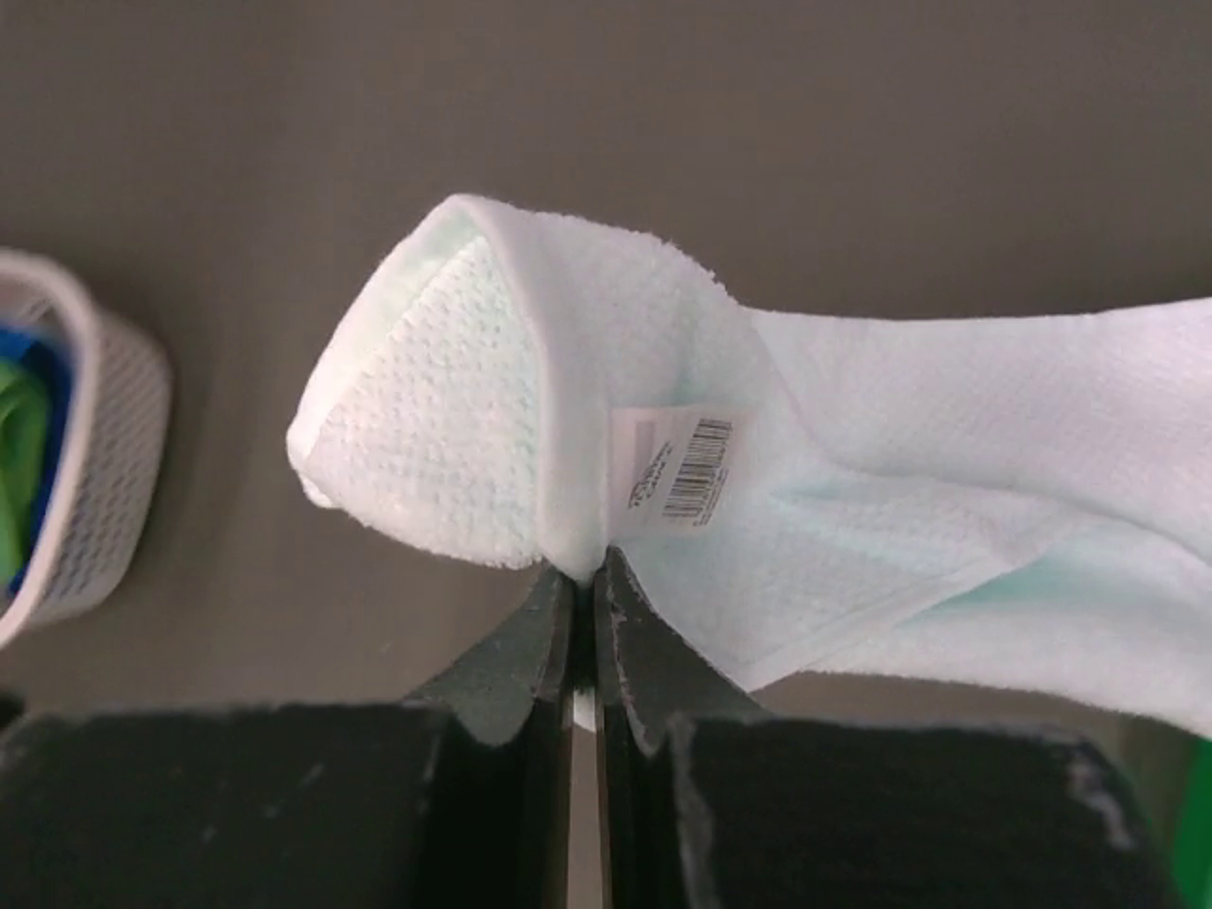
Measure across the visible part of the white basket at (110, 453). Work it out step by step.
Real size: about 20.0 cm
Edge pixels: (85, 290), (85, 610)
Apparent size = 610 - 290 = 320 px
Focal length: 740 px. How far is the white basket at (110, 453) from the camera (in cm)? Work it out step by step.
Depth = focal length * real size / apparent size = 740 * 20.0 / 320 = 46.2 cm
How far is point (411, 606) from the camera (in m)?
0.449
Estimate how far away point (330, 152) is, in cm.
49.4
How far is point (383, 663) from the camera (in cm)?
44.9
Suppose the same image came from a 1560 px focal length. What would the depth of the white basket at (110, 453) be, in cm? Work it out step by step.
Depth = focal length * real size / apparent size = 1560 * 20.0 / 320 = 97.5 cm
